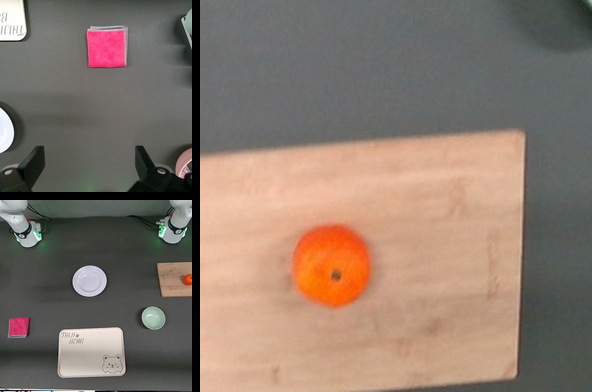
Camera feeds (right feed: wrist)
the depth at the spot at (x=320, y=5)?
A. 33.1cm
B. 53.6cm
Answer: B
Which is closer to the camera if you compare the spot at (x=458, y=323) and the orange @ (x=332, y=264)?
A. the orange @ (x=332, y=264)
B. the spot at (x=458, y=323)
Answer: A
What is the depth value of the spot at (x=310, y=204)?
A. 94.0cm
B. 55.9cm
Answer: B
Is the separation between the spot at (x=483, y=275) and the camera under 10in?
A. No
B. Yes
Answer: A
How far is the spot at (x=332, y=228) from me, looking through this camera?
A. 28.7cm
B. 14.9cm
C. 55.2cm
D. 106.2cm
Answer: C
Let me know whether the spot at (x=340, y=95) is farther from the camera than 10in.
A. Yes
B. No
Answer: A
